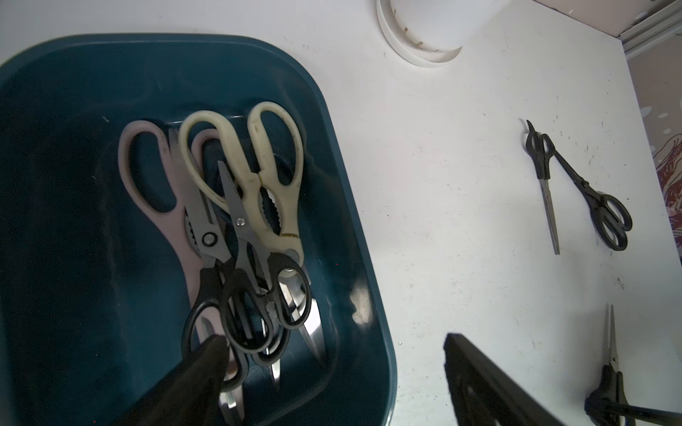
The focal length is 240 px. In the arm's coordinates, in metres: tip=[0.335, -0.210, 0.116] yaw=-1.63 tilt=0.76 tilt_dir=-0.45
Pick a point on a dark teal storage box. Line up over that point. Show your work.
Dark teal storage box: at (96, 304)
Going straight down, the gripper lands at: (296, 307)
Error right in the image ≈ -0.120 m
Error up in the image ≈ 0.008 m
Image right, in the arm's axes = (cos(yaw), sin(yaw)) = (cos(-1.63), sin(-1.63)) = (-0.059, -0.998)
Image up, in the arm's axes = (-sin(yaw), cos(yaw)) = (0.998, -0.059)
Move = error right × image right + error up × image up = -0.120 × (-0.059, -0.998) + 0.008 × (0.998, -0.059) = (0.015, 0.119) m
Target = tip + move = (0.335, -0.210) + (0.015, 0.119) = (0.350, -0.091) m
Length of the move = √(0.015² + 0.119²) = 0.120 m
Lined up already (within 0.02 m)? 0.120 ≥ 0.02, so no
